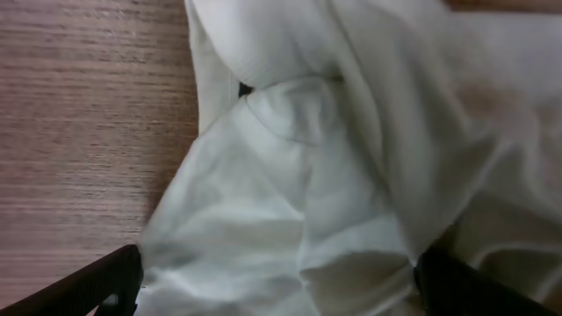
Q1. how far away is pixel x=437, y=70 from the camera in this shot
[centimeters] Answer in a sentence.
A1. From the lens, pixel x=437, y=70 is about 7.7 centimeters away.

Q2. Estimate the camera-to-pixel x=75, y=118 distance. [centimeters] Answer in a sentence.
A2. Seen from the camera, pixel x=75, y=118 lies at a depth of 8.6 centimeters.

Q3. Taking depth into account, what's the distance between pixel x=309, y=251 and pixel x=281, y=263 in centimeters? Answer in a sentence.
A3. The Euclidean distance from pixel x=309, y=251 to pixel x=281, y=263 measures 1.1 centimeters.

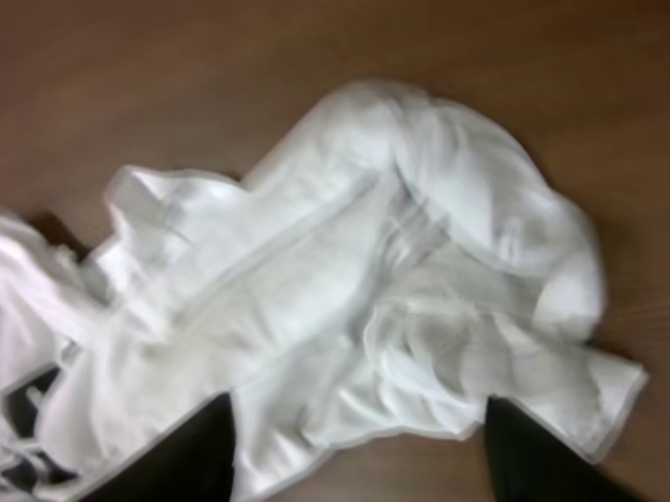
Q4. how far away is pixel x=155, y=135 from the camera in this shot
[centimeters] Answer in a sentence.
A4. From the lens, pixel x=155, y=135 is about 34.4 centimeters away.

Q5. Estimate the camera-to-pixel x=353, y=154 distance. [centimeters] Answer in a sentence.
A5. Seen from the camera, pixel x=353, y=154 lies at a depth of 27.4 centimeters.

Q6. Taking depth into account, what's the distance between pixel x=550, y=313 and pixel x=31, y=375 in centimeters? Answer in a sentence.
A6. The Euclidean distance from pixel x=550, y=313 to pixel x=31, y=375 measures 42.1 centimeters.

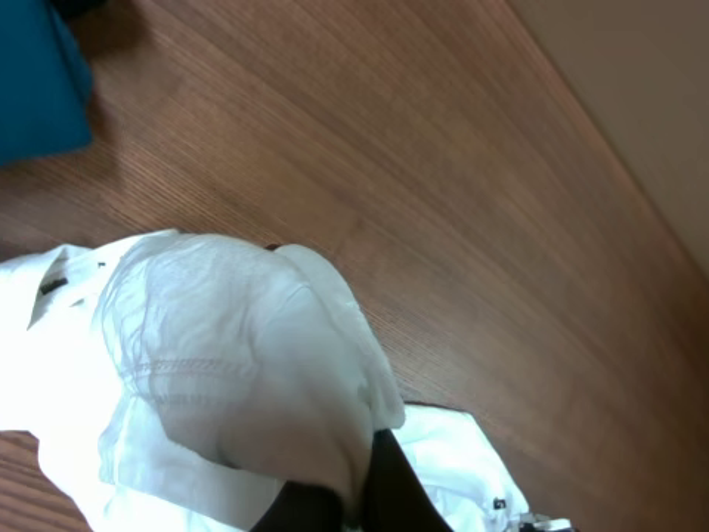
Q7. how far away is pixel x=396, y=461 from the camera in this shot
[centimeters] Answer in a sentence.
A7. From the lens, pixel x=396, y=461 is about 7.2 centimeters away.

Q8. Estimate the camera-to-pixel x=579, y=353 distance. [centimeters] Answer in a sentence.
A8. Seen from the camera, pixel x=579, y=353 lies at a depth of 57.0 centimeters.

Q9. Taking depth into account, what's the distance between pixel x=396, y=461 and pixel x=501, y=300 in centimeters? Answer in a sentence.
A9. The Euclidean distance from pixel x=396, y=461 to pixel x=501, y=300 measures 44.2 centimeters.

